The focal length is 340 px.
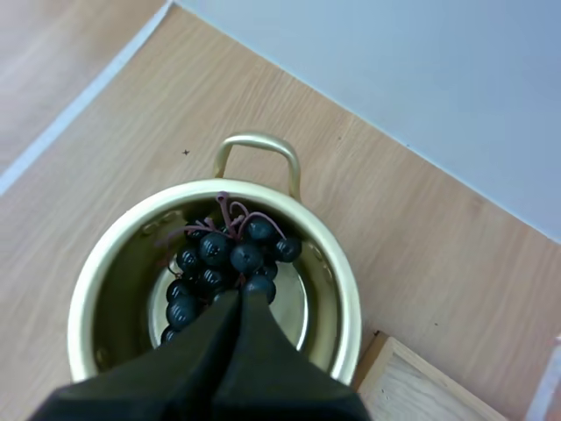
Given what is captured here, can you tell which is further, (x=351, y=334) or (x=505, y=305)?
(x=505, y=305)

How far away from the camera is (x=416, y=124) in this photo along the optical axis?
309mm

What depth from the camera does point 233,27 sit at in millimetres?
320

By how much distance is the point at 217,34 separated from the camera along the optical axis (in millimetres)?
321

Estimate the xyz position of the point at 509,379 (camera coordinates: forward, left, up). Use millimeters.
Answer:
(260, -174, -128)

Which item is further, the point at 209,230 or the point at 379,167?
the point at 379,167

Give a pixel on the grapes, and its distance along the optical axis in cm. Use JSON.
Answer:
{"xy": [225, 263], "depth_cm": 21.5}

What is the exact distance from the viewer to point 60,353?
0.249 metres

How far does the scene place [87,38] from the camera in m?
0.314

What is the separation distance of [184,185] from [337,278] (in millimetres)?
109

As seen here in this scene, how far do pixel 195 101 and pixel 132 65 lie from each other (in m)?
0.069

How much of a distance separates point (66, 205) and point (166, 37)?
0.178 metres

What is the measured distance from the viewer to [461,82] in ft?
1.053

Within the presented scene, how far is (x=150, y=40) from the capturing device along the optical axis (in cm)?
31.6

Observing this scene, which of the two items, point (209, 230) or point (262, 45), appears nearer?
point (209, 230)

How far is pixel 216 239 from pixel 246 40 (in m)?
0.207

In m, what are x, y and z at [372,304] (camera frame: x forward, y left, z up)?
(0.268, -0.070, -0.072)

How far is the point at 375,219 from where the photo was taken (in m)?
0.286
